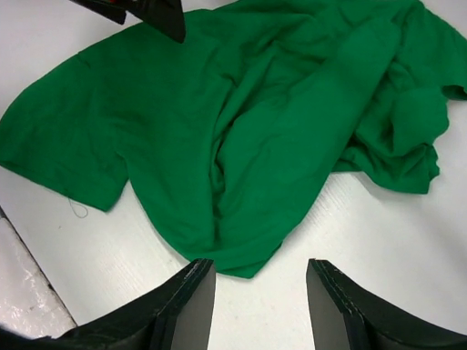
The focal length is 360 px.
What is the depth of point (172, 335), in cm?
8.4
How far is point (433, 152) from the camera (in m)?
0.397
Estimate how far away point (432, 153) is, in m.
0.396
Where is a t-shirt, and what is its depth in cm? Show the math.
Location: (228, 126)
Opposite edges: (83, 203), (451, 26)
Apparent span = √((451 − 83)² + (203 − 26)²) = 408 px
Actual span ≈ 47.9 cm
Distance from the camera = focal length × actual span ÷ apparent span = 360 × 47.9 ÷ 408 = 42.3 cm
